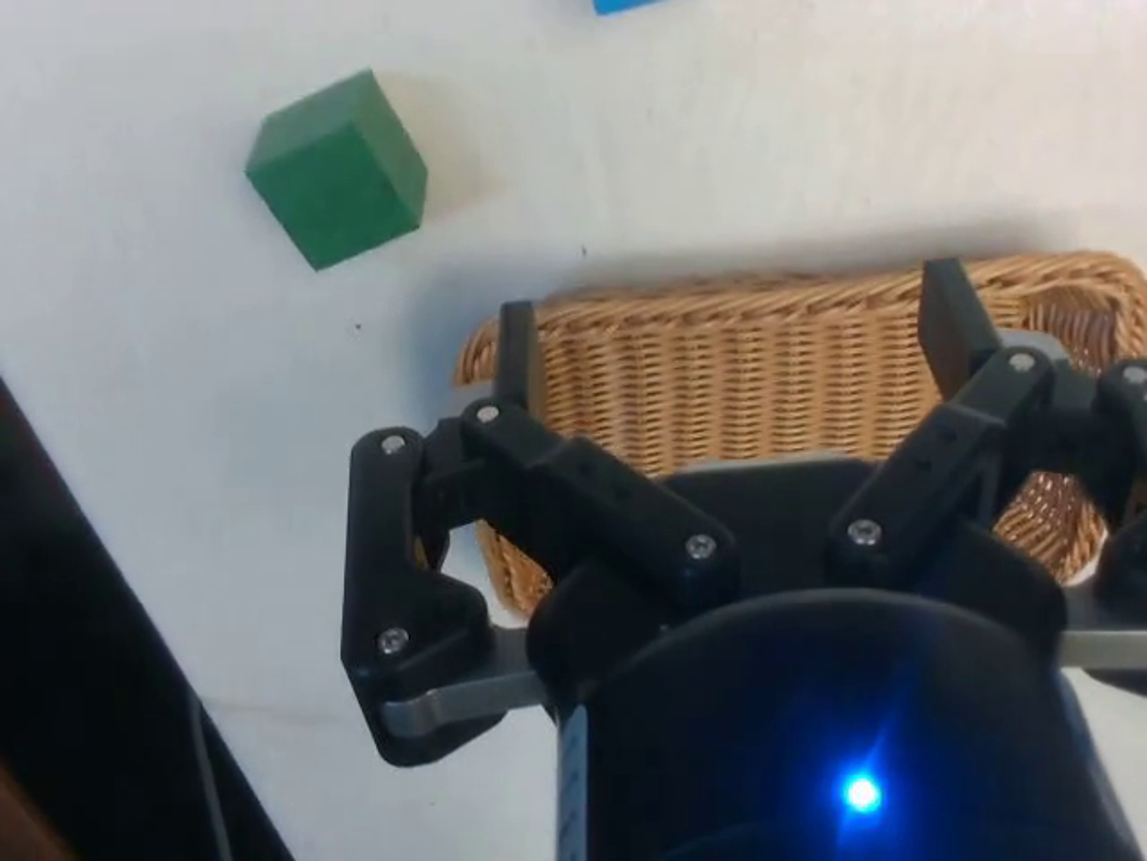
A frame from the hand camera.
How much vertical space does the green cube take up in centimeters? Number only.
5.2

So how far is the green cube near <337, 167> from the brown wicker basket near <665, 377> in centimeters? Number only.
18.9

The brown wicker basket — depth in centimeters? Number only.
52.8

